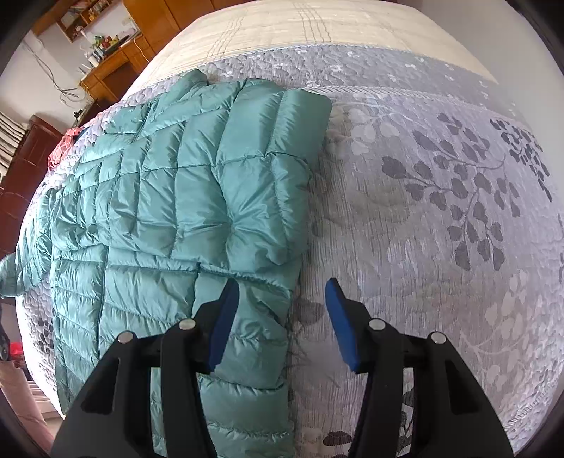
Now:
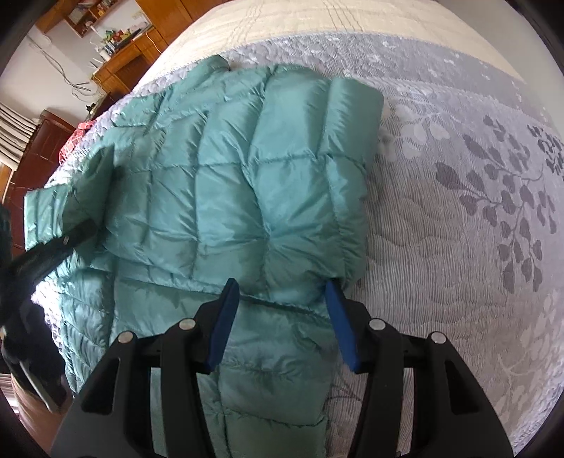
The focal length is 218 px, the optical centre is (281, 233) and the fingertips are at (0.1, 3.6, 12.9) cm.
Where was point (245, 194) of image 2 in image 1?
[213, 188]
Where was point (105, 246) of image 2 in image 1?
[97, 238]
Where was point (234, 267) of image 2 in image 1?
[203, 245]
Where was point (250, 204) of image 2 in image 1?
[217, 196]
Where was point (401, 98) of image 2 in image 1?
[355, 103]
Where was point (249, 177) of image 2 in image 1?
[216, 175]
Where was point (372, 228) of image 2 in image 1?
[321, 214]
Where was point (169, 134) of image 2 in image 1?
[154, 142]
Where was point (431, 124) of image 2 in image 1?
[381, 124]
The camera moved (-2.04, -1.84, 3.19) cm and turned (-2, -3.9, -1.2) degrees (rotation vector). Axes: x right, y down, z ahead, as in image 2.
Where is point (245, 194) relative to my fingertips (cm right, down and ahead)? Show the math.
Same point in image 1: (213, 188)
Lens distortion: too large to triangulate
Estimated depth ~ 14.2 cm
Right of the camera = (x - centre x) * depth / focal length = (245 - 281) * 14.2 / 218 = -2.3 cm
Down from the camera = (y - centre y) * depth / focal length = (194 - 233) * 14.2 / 218 = -2.5 cm
Offset = (right, down, depth) - fingertips = (-2.3, -2.5, 14.2) - (0.1, 3.6, 12.9) = (-2.4, -6.1, 1.3) cm
If I closed now, would that point be between the fingertips? no
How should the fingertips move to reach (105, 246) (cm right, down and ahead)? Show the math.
Same point in image 1: (97, 238)
Lens distortion: too large to triangulate
Estimated depth ~ 17.3 cm
Right of the camera ~ -18.3 cm
Down from the camera ~ 1.3 cm
Offset = (right, down, depth) - fingertips = (-18.3, 1.3, 17.3) - (0.1, 3.6, 12.9) = (-18.4, -2.3, 4.4) cm
If I closed now, would that point be between the fingertips? no
